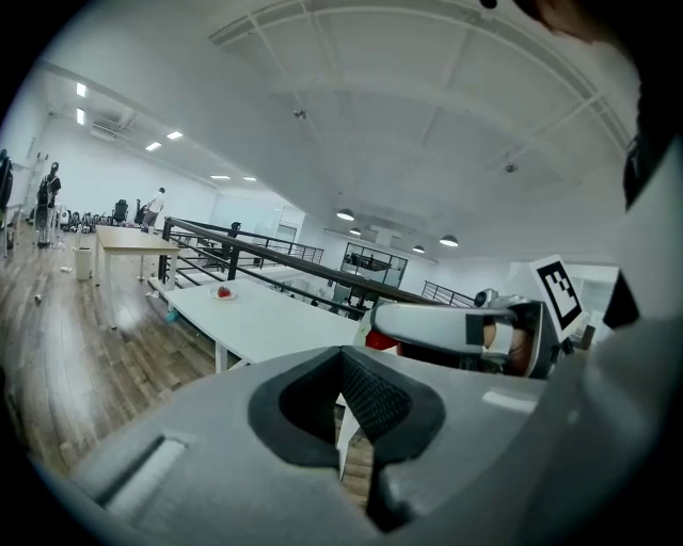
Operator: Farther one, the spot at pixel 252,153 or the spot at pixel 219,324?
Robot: the spot at pixel 252,153
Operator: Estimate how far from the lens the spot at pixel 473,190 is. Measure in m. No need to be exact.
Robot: 3.1 m
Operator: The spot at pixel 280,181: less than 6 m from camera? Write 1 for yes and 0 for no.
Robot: 1
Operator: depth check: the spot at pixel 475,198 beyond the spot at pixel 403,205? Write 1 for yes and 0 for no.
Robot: 0
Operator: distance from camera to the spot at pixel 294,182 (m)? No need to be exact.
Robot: 4.0 m
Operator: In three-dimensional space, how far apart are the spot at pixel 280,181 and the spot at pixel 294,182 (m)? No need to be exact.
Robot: 0.6 m
